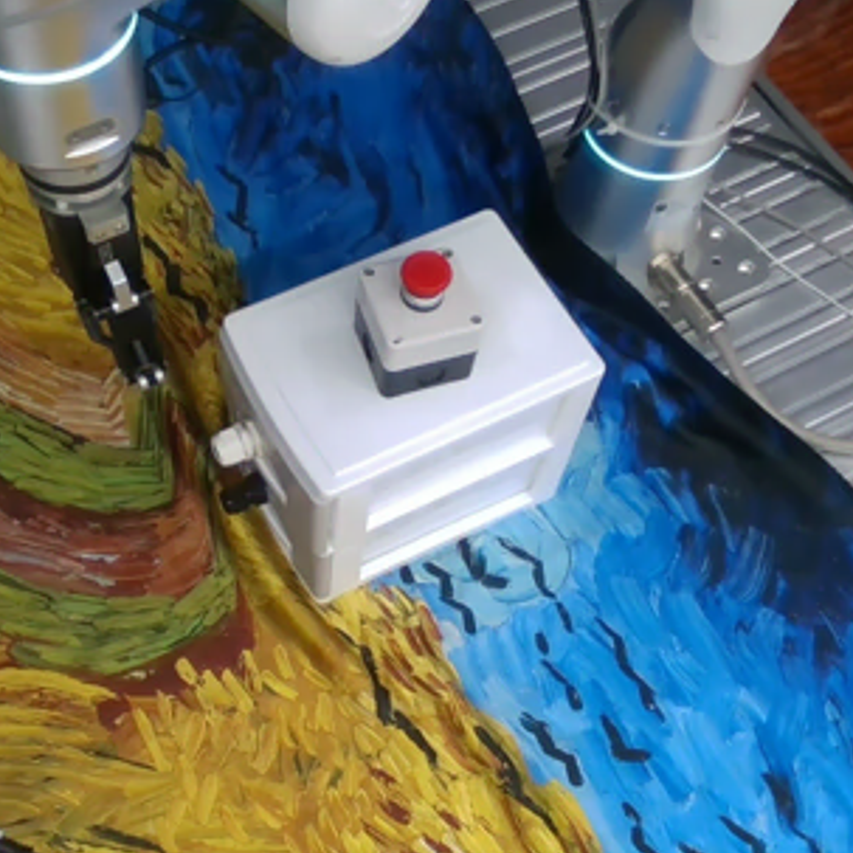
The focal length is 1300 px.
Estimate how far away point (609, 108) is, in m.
1.05
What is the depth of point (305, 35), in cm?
63.3
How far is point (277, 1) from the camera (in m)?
0.63
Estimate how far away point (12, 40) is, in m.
0.65
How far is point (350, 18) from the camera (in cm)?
62.5
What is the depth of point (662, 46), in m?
0.97
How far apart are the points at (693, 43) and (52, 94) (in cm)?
50.6
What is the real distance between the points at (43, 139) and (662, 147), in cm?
54.8
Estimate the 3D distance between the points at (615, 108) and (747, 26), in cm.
13.3
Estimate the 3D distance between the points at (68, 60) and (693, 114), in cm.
54.8
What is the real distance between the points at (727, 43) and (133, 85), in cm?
46.9
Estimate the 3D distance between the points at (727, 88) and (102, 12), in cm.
54.5
